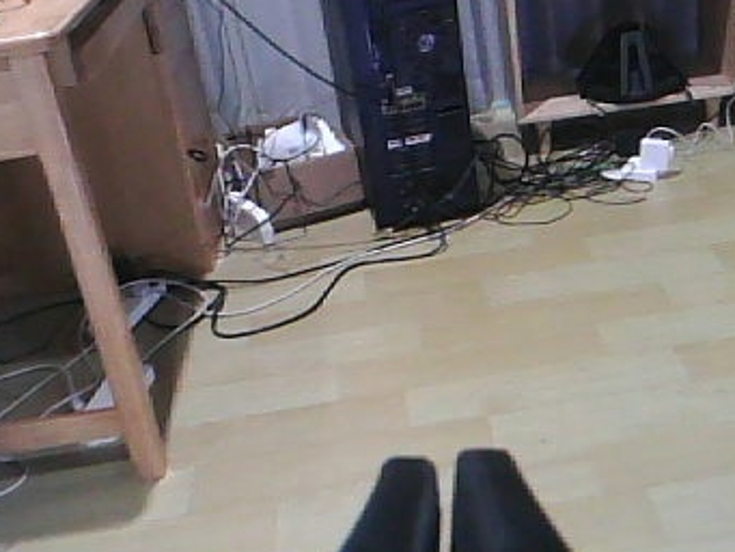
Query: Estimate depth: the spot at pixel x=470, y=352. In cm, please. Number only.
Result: 196.0
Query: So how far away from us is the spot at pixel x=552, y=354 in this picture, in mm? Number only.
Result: 1906
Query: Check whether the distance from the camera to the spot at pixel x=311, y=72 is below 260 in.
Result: Yes
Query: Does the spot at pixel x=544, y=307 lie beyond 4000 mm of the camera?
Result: No
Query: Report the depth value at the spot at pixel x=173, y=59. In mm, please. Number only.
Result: 2363
